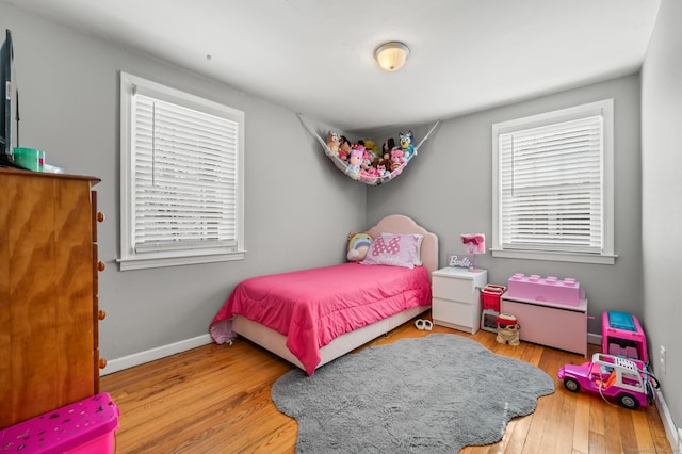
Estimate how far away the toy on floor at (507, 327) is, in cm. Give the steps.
Endpoints: (507, 314), (507, 345)
Physical span: about 27.4 cm
Span in pixels = 345 - 314 = 31 px
Focal length: about 290 px
Distance = focal length * physical span / span in pixels = 290 * 27.4 / 31 = 256.3 cm
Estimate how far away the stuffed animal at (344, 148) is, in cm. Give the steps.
Endpoints: (344, 136), (344, 160)
Physical span: about 30.3 cm
Span in pixels = 160 - 136 = 24 px
Distance = focal length * physical span / span in pixels = 290 * 30.3 / 24 = 366.1 cm
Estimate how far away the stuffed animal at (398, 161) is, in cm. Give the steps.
Endpoints: (397, 148), (398, 170)
Physical span: about 26.5 cm
Span in pixels = sqrt((398 - 397)^2 + (170 - 148)^2) = 22 px
Distance = focal length * physical span / span in pixels = 290 * 26.5 / 22 = 349.3 cm
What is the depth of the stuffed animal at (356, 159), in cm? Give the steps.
Endpoints: (360, 145), (355, 174)
Physical span: about 35.8 cm
Span in pixels = sqrt((360 - 355)^2 + (174 - 145)^2) = 29 px
Distance = focal length * physical span / span in pixels = 290 * 35.8 / 29 = 358.0 cm
